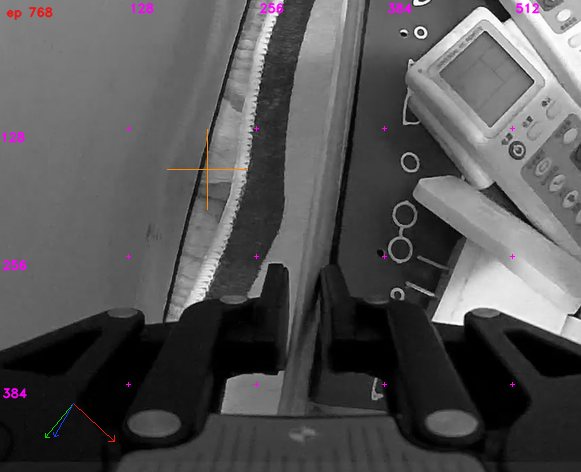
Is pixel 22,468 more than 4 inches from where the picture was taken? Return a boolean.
false
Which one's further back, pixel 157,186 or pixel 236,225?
That would be pixel 236,225.
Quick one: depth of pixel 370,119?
9.2 inches.
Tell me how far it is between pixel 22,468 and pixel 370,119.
Best guess: 8.3 inches.
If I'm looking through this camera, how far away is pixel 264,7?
Pixel 264,7 sits about 10.8 inches away.
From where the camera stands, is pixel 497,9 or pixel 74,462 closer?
Pixel 74,462 is the nearer one.
